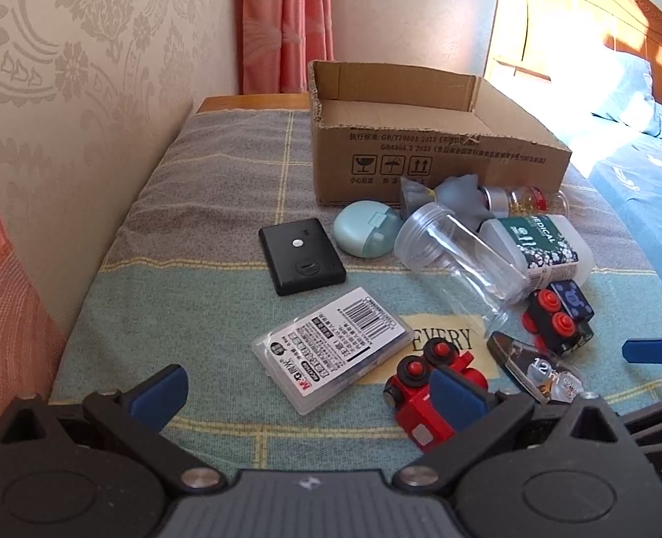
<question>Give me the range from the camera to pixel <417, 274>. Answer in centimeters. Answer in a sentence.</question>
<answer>It's roughly 25 cm from the lens.</answer>
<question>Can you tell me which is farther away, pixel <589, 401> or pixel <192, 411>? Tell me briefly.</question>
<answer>Probably pixel <192, 411>.</answer>
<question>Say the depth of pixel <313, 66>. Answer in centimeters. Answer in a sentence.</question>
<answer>Its depth is about 42 cm.</answer>
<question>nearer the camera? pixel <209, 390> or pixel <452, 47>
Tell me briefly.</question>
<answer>Pixel <209, 390>, I think.</answer>
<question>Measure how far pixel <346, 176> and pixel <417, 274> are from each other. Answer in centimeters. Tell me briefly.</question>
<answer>roughly 11 cm</answer>
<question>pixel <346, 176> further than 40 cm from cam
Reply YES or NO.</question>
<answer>NO</answer>
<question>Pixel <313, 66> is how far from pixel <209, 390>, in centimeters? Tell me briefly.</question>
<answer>Close to 40 cm.</answer>
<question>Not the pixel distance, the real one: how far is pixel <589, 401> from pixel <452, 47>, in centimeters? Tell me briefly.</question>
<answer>Looks like 165 cm.</answer>
